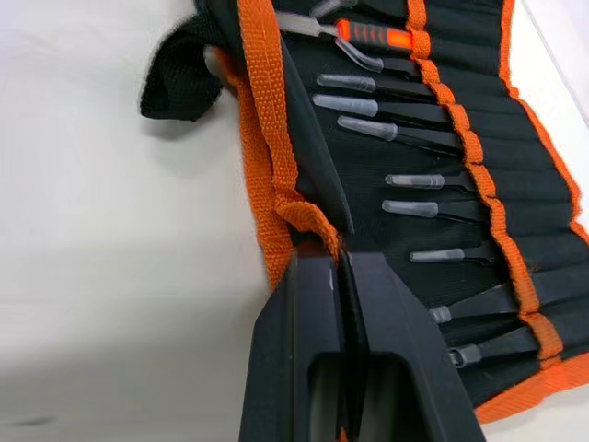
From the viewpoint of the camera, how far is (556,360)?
0.119 m

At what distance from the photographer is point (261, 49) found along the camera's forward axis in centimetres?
10.0

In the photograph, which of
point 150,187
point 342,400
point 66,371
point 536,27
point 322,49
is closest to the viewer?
point 342,400

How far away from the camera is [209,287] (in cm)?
10.0

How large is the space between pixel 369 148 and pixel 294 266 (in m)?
0.075

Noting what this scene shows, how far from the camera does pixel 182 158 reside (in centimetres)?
11.2

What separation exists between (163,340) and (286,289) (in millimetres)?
41

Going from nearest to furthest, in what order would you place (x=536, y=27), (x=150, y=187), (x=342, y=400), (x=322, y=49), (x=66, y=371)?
(x=342, y=400) < (x=66, y=371) < (x=150, y=187) < (x=322, y=49) < (x=536, y=27)

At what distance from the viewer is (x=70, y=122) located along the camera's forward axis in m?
0.103

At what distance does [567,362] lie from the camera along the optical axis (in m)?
0.119

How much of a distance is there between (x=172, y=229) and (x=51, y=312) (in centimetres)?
3.5

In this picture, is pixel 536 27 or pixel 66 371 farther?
pixel 536 27

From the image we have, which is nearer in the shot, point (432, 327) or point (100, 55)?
point (432, 327)

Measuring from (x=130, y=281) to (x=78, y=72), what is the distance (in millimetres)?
67

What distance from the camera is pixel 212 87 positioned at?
10.7 cm

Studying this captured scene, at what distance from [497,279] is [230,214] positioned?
3.98 inches

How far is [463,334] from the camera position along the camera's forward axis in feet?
0.373

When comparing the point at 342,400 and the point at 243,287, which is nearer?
the point at 342,400

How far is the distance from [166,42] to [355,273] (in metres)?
0.084

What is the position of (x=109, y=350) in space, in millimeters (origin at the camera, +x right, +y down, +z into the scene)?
(-44, 32, 86)

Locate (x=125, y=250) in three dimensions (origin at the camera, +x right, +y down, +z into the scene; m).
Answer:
(-0.045, 0.008, 0.096)

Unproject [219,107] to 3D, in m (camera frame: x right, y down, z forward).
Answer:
(-0.025, -0.037, 0.120)

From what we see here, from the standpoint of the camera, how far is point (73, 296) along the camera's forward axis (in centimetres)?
8.8
